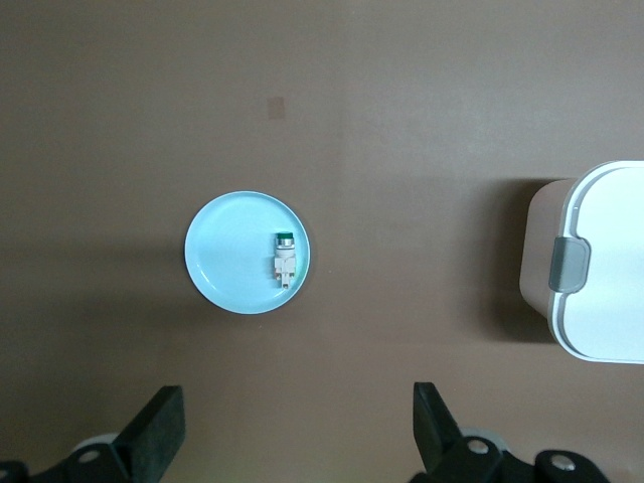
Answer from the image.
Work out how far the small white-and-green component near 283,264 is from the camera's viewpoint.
~560 mm
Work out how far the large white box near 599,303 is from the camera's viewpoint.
~450 mm
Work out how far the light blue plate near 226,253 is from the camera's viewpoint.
~588 mm
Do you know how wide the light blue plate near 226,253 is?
~188 mm
